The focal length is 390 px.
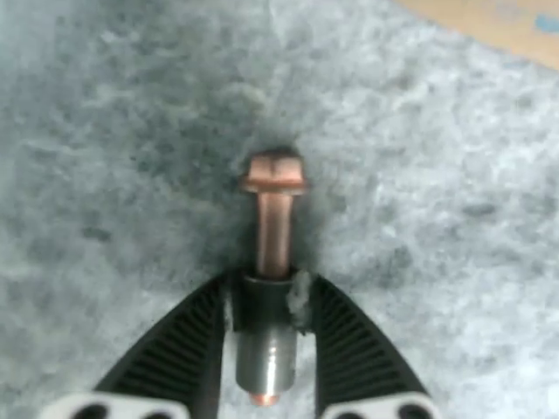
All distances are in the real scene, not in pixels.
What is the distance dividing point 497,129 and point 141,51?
0.317 feet

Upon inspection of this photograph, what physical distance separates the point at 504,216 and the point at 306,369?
0.07 meters

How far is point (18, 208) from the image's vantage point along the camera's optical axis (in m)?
0.12

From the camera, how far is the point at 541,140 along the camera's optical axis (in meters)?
0.10

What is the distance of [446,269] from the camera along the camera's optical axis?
4.45 inches

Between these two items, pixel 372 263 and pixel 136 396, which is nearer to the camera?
pixel 136 396

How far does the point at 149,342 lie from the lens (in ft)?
0.29

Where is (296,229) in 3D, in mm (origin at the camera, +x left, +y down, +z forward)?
(-2, 6, 114)

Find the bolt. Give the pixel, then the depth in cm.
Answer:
(275,205), 10.0 cm

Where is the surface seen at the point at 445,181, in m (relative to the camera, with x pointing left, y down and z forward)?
(-0.042, -0.008, 0.107)

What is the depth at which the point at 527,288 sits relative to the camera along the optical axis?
112mm

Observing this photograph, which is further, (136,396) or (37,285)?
(37,285)

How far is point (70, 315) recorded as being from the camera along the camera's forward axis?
0.13 m

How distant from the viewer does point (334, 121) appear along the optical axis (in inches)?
4.19

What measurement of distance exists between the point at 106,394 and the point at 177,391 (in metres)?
0.01

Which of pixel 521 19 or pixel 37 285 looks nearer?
pixel 521 19

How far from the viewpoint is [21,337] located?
5.17 inches

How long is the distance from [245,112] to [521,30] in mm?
72
